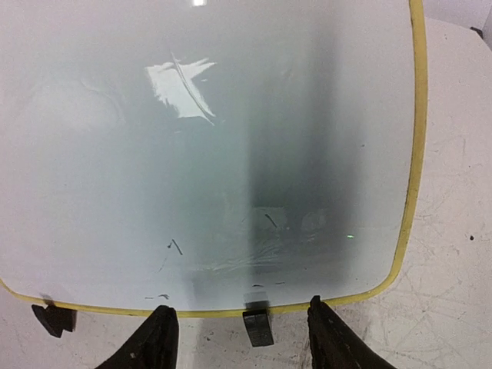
How far past the fingertips, in the pointing direction, is the whiteboard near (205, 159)? No need to be exact. Reply in plain English.
The axial distance from the jaws to the whiteboard is 3 cm.
I want to know how far the yellow strip is from the camera. No need to be exact. Reply in plain English.
The estimated depth of the yellow strip from the camera is 7 cm.
how far left or right do the fingers have to go to be in line with the yellow strip
No need to be exact. Reply in plain English.
The sideways correction needed to align the end effector with the yellow strip is 6 cm right.
need to line the fingers up with the whiteboard, which way, left or right? Reply in plain English.
Horizontally, the whiteboard is offset from the gripper to the left.
From what the wrist cam shows, up or down to be dead-on the whiteboard? Reply in plain English.
The gripper, to aim squarely at the whiteboard, must move in the image up.
Which direction, up or down in its own view, must the hand go to point right at the yellow strip? Reply in plain English.
In the wrist camera frame, the gripper points at the yellow strip by going up.
